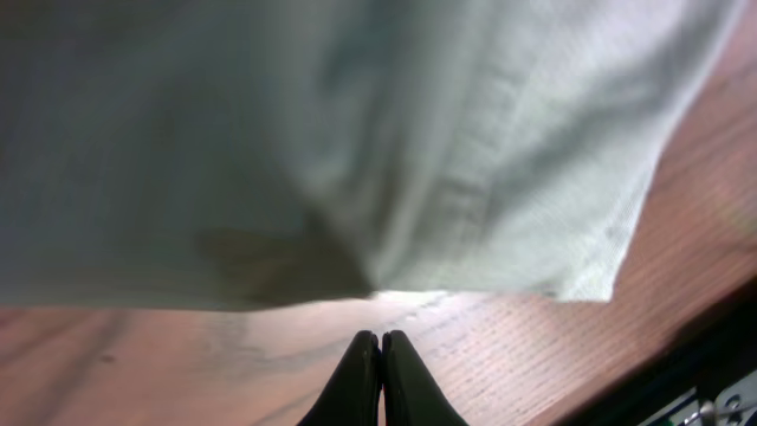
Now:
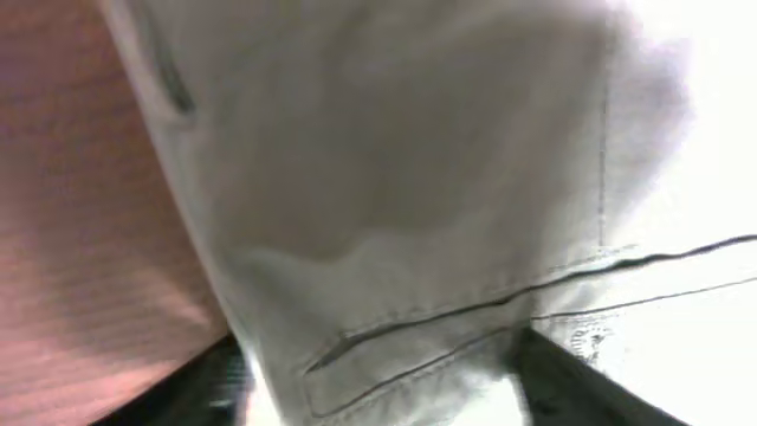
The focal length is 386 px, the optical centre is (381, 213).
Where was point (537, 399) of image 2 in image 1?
on the gripper
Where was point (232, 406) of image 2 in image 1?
on the gripper
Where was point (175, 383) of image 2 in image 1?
on the gripper
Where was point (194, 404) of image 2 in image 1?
on the gripper
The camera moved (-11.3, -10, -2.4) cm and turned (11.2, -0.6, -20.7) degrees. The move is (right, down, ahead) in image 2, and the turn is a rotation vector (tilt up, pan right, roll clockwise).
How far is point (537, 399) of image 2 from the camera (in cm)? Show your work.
Same point in image 1: it moves with the camera, so can't triangulate
Estimated depth ~ 8.0 cm
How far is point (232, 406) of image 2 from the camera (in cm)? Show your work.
Same point in image 1: it moves with the camera, so can't triangulate
Estimated depth ~ 8.3 cm
